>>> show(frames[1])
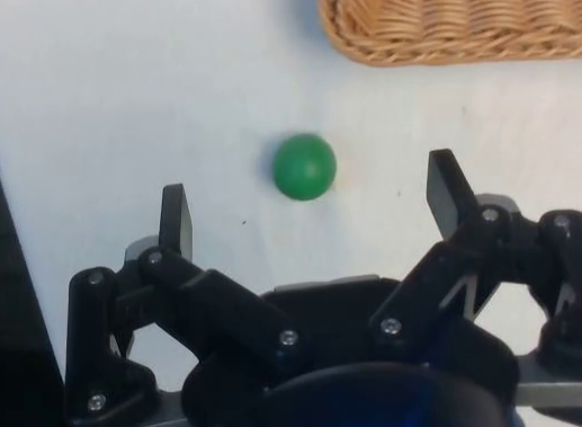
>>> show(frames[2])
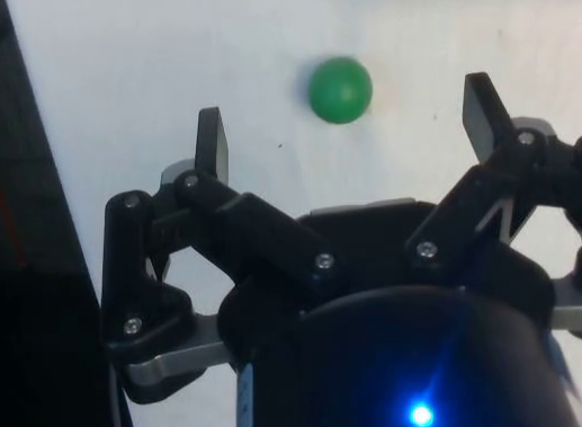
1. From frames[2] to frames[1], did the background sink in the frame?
yes
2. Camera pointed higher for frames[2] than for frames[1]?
no
